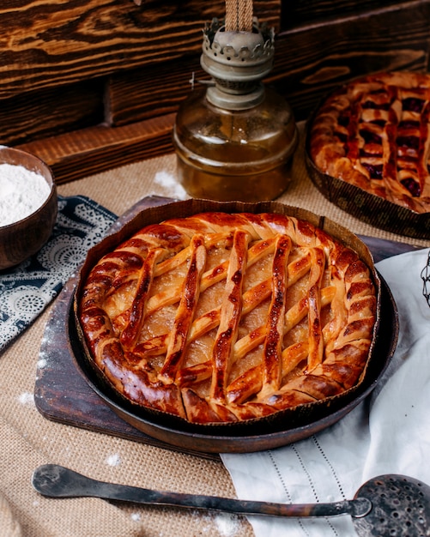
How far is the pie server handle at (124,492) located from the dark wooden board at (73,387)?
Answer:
Approx. 11.0 cm
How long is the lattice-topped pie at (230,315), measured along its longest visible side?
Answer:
Approx. 23.6 cm
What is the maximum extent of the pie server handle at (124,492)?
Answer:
Approx. 24.6 cm
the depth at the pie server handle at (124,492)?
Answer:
Approx. 73.9 cm
